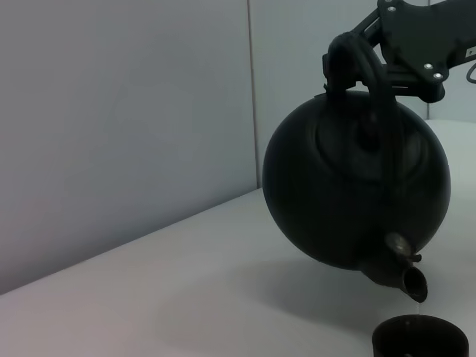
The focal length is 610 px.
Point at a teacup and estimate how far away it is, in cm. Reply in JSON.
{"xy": [420, 342], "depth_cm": 34.7}
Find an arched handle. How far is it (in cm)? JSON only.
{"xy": [375, 91], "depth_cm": 35.0}
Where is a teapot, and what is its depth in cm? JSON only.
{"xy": [350, 192], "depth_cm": 35.6}
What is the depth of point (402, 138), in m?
0.35
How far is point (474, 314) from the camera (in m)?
0.40
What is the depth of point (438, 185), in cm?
37.2
